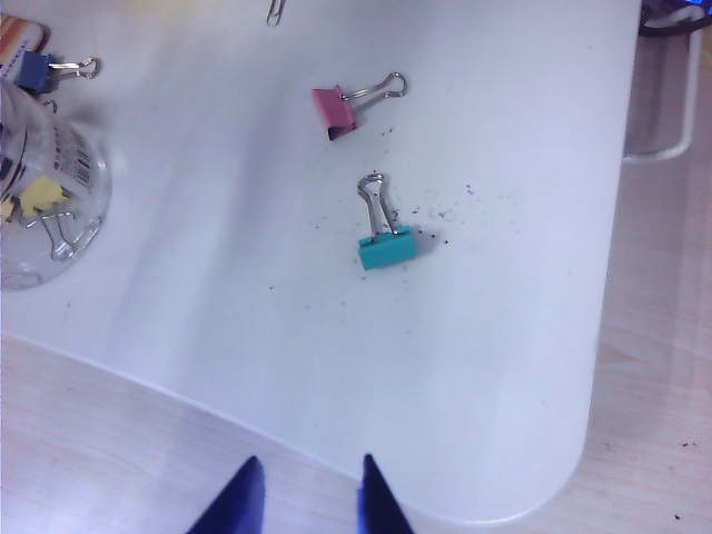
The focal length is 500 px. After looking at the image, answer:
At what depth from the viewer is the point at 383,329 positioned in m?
0.231

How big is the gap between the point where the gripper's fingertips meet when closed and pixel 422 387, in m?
0.131

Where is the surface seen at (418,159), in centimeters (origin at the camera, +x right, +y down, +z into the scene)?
(2.8, -5.3, 25.2)

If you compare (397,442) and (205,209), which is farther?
(205,209)

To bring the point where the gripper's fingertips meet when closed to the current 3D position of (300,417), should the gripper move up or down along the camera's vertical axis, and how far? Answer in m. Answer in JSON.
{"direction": "down", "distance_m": 0.031}

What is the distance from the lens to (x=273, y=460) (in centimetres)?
28.1

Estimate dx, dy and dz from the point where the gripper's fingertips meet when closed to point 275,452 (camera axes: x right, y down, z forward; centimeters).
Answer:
(-4.0, 6.7, 18.6)

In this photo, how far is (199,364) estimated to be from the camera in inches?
9.60

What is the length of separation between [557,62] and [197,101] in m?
0.195

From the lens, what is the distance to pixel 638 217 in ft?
0.928

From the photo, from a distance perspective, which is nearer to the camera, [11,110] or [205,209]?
[11,110]

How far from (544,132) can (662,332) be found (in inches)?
4.78

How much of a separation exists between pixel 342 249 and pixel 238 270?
5.4 cm

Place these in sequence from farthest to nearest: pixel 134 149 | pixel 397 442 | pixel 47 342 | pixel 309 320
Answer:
pixel 134 149, pixel 47 342, pixel 309 320, pixel 397 442

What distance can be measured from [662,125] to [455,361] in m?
0.195

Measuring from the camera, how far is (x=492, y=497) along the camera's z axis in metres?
0.204

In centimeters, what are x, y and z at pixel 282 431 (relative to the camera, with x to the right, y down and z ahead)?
(-3.6, 7.4, 22.8)

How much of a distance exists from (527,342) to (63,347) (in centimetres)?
22.8

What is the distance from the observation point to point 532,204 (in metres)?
0.234

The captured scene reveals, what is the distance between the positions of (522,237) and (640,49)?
173mm

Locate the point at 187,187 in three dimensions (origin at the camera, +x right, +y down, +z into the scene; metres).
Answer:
(-0.095, -0.042, 0.274)

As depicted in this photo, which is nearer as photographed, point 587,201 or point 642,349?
point 587,201

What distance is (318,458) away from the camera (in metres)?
0.222

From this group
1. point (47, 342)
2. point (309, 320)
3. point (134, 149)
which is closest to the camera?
point (309, 320)

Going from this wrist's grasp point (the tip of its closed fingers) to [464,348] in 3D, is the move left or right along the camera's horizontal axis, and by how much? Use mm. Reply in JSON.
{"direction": "right", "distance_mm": 54}

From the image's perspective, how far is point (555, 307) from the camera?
22.0 cm

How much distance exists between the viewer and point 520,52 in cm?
25.8
